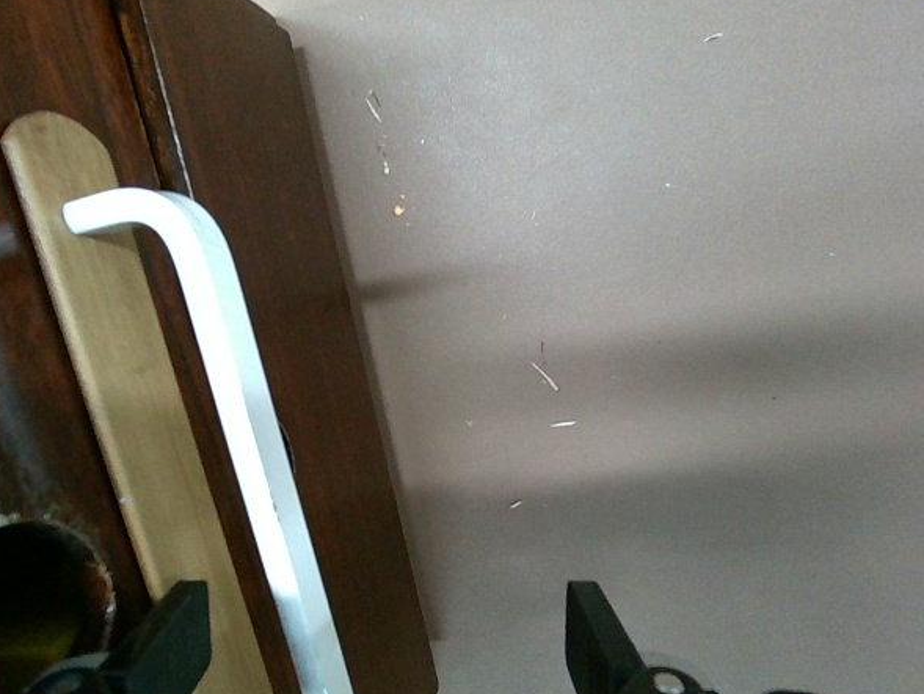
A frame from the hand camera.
In this picture, how far from the camera is the bent bar at column 236, row 409? A rough figure will do. Write numbers in words.
fourteen centimetres
You're trying to reach the bent bar at column 236, row 409. Move left or right?
left
How much up or down, in gripper terms, separates the jaws' aim from the bent bar at column 236, row 409? A rough figure will do. Write numbers in words.
up five centimetres
